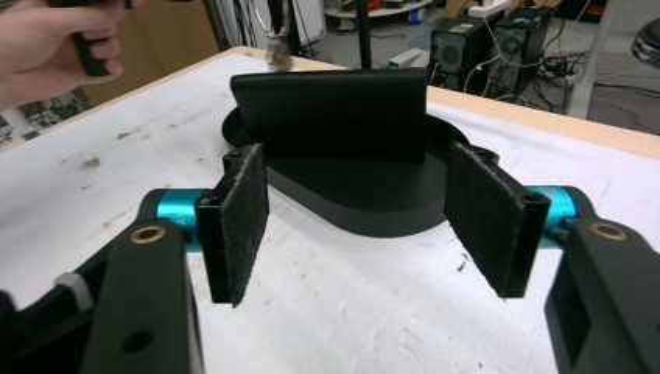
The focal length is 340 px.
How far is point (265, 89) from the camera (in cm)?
32.4
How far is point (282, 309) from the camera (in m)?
0.239
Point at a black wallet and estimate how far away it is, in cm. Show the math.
Position in the image: (338, 112)
Edge pixels: (240, 115), (425, 115)
Apparent span = 425 − 240 = 185 px
Real span ≈ 18.6 cm
Distance from the camera = focal length × real span / apparent span = 340 × 18.6 / 185 = 34.2 cm
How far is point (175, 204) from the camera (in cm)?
8.5
